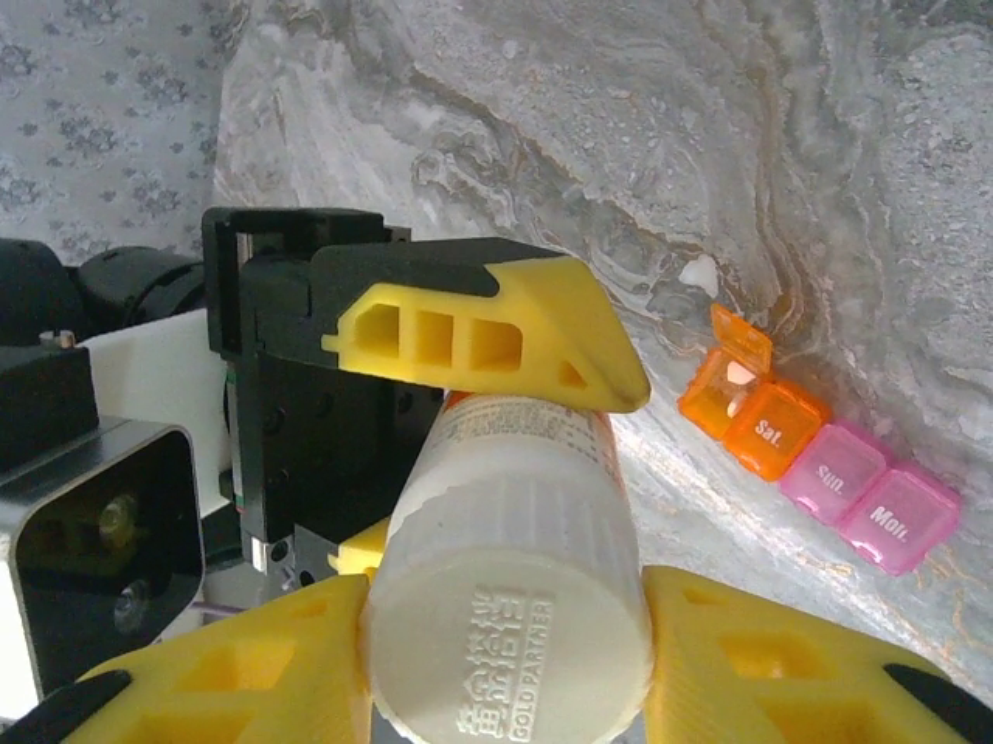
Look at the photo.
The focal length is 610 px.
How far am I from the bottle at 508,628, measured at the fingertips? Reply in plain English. The bottle at 508,628 lies roughly 1.6 cm from the fingertips.
